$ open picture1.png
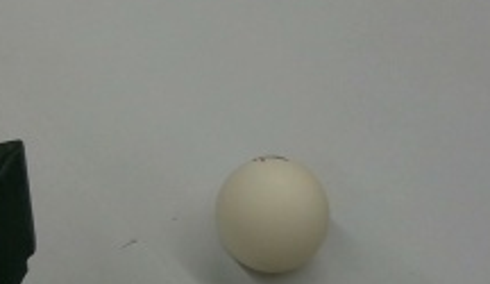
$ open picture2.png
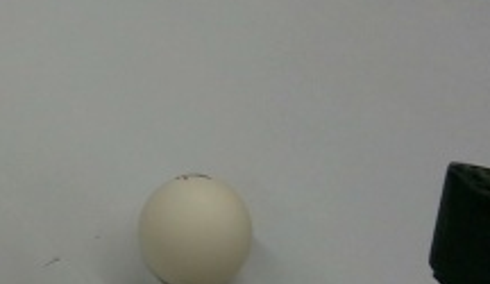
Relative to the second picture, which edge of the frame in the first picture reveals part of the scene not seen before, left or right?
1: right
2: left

2

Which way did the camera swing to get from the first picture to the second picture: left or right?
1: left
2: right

2

